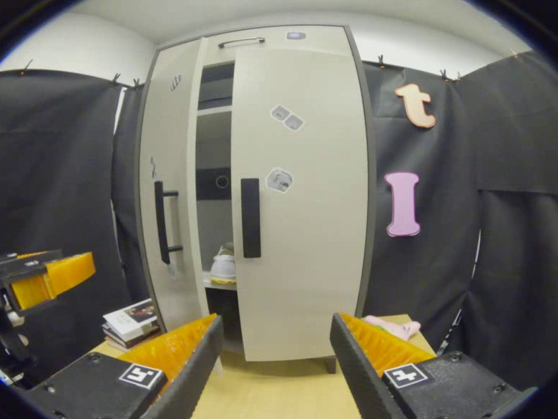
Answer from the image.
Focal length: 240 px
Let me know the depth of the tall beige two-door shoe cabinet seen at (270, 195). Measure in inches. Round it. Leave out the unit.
15

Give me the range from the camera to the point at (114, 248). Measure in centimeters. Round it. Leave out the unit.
98

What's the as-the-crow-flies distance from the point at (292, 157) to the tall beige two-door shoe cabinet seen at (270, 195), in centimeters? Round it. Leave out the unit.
9

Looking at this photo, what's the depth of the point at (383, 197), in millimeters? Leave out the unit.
915

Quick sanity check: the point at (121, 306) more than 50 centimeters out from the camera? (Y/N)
Y

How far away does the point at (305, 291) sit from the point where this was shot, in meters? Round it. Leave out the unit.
0.41

